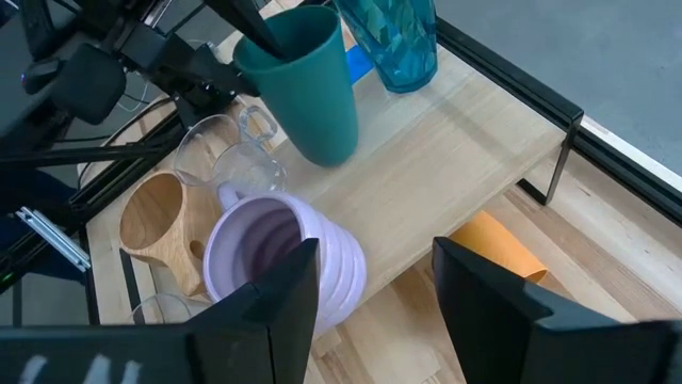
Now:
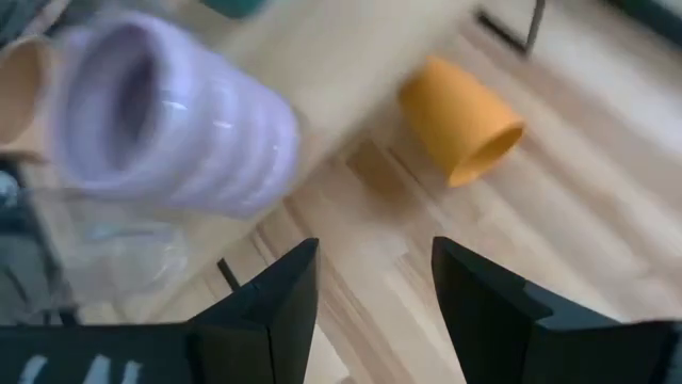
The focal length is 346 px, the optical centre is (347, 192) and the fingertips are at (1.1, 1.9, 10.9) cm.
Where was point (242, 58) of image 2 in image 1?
[328, 203]
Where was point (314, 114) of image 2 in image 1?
[379, 250]
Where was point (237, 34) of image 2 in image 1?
[324, 182]
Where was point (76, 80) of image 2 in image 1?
[220, 230]
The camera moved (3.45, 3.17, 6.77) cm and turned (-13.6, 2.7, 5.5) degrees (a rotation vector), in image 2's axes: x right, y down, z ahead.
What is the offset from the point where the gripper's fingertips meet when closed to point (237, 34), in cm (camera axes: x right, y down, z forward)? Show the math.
Same point in image 1: (324, 182)
Lens distortion: small
Without the rotation = (324, 182) rotated by (13.6, -2.7, -5.5) degrees = (301, 101)
Parallax in y = 101 - 34 = 67 px
Pixels from centre = 101 - 192 = -91 px
Depth = (focal length · move down - pixels from centre · move ahead) / parallax = (346 · 3.17 - (-91) · 6.77) / 67 = (1096.82 - (-616.07)) / 67 = 1712.89 / 67 = 25.6 cm
Right of the camera = (x - centre x) · depth / focal length = (237 - 347) · 25.6 / 346 = -8.1 cm
Down from the camera = (y - centre y) · depth / focal length = (34 - 192) · 25.6 / 346 = -11.7 cm
From the fingertips = (right, down, depth) - fingertips = (-8.1, -11.7, 25.6) - (1.1, 1.9, 10.9) = (-9.2, -13.6, 14.7) cm
Between the fingers? no
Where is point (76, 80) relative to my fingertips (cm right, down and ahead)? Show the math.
Same point in image 1: (220, 230)
Lens distortion: small
Without the rotation = (220, 230) rotated by (13.6, -2.7, -5.5) degrees = (202, 161)
Parallax in x = 202 - 76 = 126 px
Pixels from centre = 202 - 347 = -145 px
Depth = (focal length · move right - pixels from centre · move ahead) / parallax = (346 · 3.45 - (-145) · 6.77) / 126 = (1193.7 - (-981.65)) / 126 = 2175.35 / 126 = 17.3 cm
Right of the camera ≈ -13.8 cm
Down from the camera ≈ -5.6 cm
From the fingertips = (right, down, depth) - fingertips = (-13.8, -5.6, 17.3) - (1.1, 1.9, 10.9) = (-14.9, -7.5, 6.4) cm
Between the fingers? no
